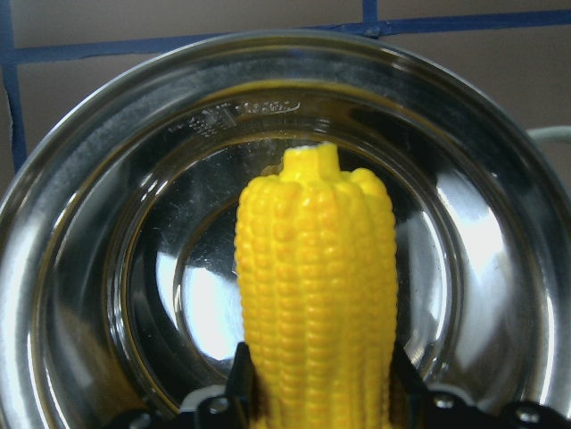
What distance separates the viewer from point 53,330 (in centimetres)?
17.8

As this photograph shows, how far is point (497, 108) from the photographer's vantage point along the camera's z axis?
15.1cm

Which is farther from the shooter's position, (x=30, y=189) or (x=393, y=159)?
(x=393, y=159)

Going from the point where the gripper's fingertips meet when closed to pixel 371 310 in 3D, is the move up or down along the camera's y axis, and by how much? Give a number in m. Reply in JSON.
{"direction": "up", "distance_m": 0.027}

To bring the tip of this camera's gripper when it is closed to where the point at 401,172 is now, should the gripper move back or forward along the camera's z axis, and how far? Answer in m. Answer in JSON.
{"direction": "forward", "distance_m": 0.047}

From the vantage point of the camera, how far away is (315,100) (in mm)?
171

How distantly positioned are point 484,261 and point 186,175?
153mm

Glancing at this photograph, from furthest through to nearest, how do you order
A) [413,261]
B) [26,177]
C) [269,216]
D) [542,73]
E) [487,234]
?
[542,73]
[413,261]
[487,234]
[26,177]
[269,216]

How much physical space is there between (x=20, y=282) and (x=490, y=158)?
0.191 metres

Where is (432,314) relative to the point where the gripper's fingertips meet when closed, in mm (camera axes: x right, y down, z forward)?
(66, -5, 63)

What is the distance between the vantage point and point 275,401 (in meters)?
0.140

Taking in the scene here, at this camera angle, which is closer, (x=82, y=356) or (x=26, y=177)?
(x=26, y=177)

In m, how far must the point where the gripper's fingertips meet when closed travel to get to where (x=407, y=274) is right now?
0.093

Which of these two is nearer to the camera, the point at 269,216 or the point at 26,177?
the point at 269,216

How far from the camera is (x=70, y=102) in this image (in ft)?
0.907

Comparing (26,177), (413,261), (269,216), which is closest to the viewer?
(269,216)

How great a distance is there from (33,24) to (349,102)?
0.233m

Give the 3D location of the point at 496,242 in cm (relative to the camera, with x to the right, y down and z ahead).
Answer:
(9.3, 1.2, 18.4)

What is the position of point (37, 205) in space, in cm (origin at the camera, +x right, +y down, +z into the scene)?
(-9.7, -0.4, 16.1)

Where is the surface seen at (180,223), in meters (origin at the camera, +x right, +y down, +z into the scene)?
(-0.061, 0.005, 0.239)

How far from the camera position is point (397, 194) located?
22.0 cm

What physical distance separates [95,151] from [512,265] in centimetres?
18.1

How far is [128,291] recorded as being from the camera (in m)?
0.223

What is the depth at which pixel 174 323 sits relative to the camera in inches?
9.67

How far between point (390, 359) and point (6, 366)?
14.7 centimetres

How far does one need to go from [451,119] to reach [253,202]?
84 millimetres

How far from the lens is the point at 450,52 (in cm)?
27.9
